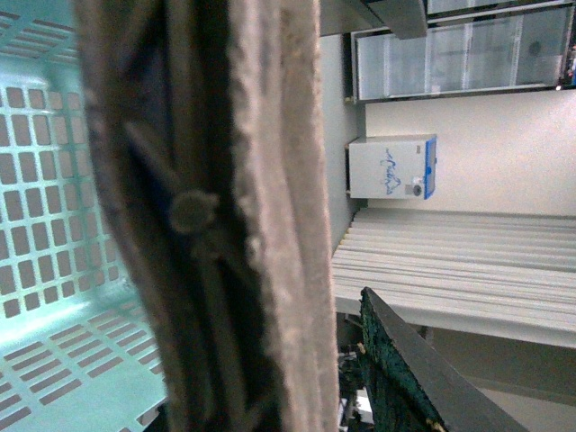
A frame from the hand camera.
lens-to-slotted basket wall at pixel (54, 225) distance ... 30 cm.
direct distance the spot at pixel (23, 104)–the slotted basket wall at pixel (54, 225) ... 10 cm.
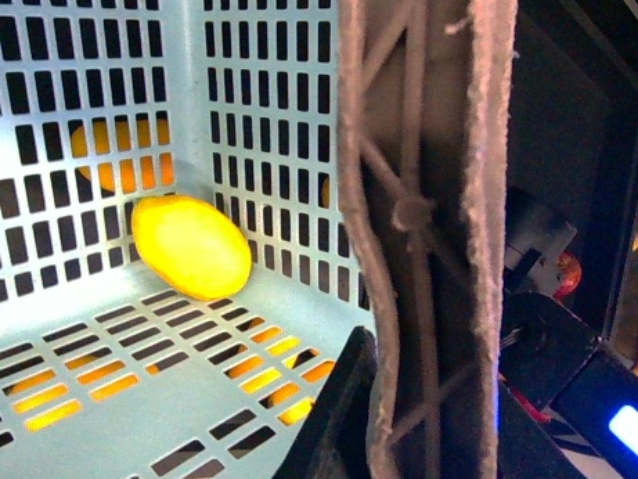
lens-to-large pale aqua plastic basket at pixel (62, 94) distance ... 30 cm.
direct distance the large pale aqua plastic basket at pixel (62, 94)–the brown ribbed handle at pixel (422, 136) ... 28 cm.
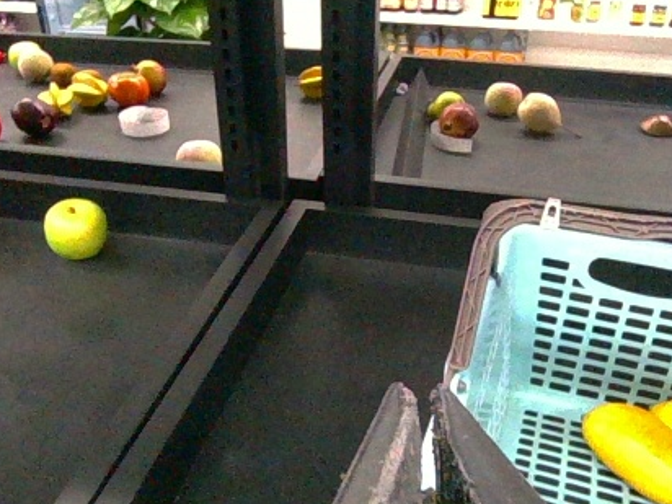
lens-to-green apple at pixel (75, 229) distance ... 90 cm.
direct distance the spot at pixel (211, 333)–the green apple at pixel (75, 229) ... 33 cm.
